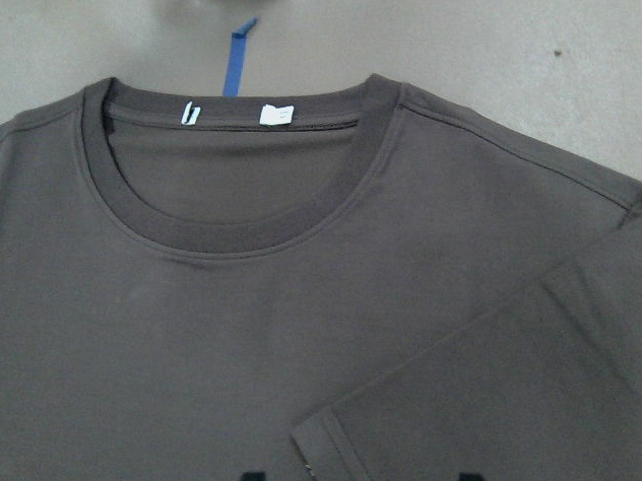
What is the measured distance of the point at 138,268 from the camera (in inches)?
10.48

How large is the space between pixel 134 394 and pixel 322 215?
137mm

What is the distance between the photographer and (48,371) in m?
0.260

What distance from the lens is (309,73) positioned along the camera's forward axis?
0.920ft

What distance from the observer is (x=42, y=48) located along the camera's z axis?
32.6cm

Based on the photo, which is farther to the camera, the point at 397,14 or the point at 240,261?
the point at 397,14

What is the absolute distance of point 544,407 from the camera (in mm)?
210

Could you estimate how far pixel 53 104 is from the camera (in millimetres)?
310

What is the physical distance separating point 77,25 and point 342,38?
189 millimetres

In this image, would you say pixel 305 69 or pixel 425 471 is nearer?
pixel 425 471

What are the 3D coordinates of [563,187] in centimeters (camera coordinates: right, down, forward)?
(12.0, -2.6, 23.3)

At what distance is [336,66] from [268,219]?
101mm

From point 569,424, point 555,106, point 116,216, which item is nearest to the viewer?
point 569,424

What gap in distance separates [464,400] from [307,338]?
8.0 centimetres

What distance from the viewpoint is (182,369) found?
24.6cm

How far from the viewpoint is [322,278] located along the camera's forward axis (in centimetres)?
24.5

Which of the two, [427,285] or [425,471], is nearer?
[425,471]

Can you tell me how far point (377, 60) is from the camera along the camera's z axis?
0.901 ft

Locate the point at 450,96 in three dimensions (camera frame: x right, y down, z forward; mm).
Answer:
(72, -80, 260)

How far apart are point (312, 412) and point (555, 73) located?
219 millimetres

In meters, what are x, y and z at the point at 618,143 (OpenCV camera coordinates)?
(0.150, -0.049, 0.237)

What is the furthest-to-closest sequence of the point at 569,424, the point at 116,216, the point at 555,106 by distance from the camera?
the point at 116,216 > the point at 555,106 > the point at 569,424

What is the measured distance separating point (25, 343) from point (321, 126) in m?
0.209
